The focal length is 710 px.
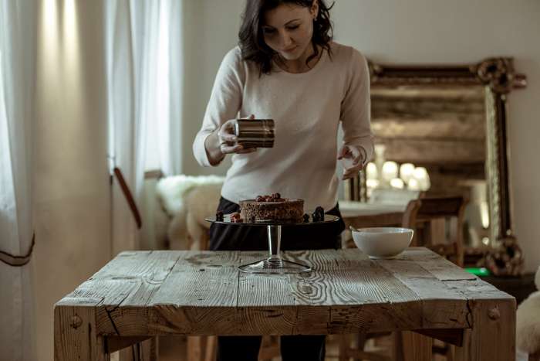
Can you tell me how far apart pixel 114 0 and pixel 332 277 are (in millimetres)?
2146

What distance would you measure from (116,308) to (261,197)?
0.44 metres

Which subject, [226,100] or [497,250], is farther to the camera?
[497,250]

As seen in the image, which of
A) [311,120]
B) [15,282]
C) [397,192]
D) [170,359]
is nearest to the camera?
[311,120]

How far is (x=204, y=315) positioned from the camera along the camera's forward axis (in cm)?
116

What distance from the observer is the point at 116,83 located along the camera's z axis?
10.3ft

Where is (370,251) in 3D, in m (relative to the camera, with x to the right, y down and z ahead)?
(0.23, 0.16, 1.62)

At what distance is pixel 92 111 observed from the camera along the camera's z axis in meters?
2.81

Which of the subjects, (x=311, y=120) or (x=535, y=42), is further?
(x=535, y=42)

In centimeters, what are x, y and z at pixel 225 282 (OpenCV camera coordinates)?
(-9, 20, 137)

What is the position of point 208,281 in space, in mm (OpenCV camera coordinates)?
(-120, 197, 1381)

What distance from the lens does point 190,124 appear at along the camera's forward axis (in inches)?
173

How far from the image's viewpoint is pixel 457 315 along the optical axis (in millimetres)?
1204

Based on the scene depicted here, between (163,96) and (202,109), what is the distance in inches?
15.6

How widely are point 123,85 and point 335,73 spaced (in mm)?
1643

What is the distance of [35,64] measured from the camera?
7.19 ft

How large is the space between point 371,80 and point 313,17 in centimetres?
289

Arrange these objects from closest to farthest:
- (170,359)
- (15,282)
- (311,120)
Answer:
1. (311,120)
2. (15,282)
3. (170,359)

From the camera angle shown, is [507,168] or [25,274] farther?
[507,168]

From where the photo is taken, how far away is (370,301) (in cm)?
119

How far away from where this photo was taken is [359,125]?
1.80 m

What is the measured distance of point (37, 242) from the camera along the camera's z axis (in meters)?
2.35

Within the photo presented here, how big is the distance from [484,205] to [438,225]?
0.83 m
